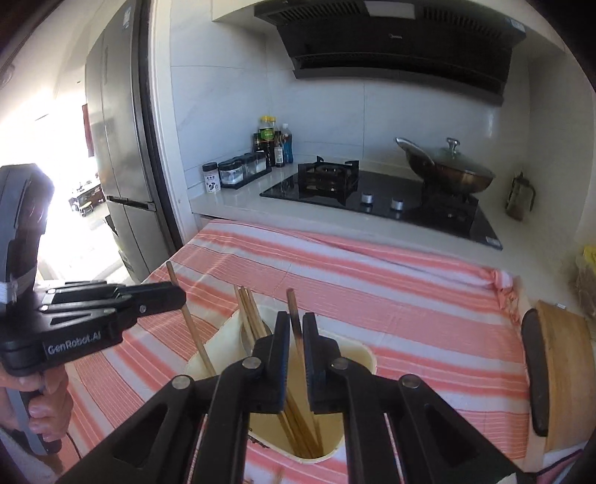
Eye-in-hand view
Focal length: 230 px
Measured in 3D, the distance from point (449, 314) to point (458, 219) is 0.356 m.
Point (458, 219) sits 0.554 m from the camera.
The distance from the camera to point (449, 314) is 0.360 m.
The estimated depth of point (365, 79) from the camera is 0.726 m.
Measured in 3D, the distance from point (477, 313) to point (365, 79) is 0.961 m.
The camera is separated from point (148, 156) by 0.612 m.
Point (477, 313) is at a depth of 0.348 m.
